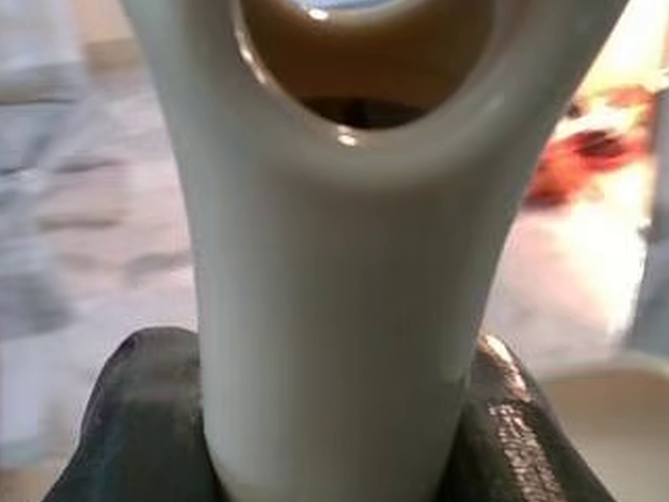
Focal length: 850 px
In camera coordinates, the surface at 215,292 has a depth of 61 millimeters.
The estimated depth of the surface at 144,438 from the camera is 67 millimeters.
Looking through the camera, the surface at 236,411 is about 64 millimeters away.
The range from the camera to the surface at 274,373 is 61 millimeters.
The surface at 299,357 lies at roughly 60 millimeters from the camera.
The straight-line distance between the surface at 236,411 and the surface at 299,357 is 8 millimeters.
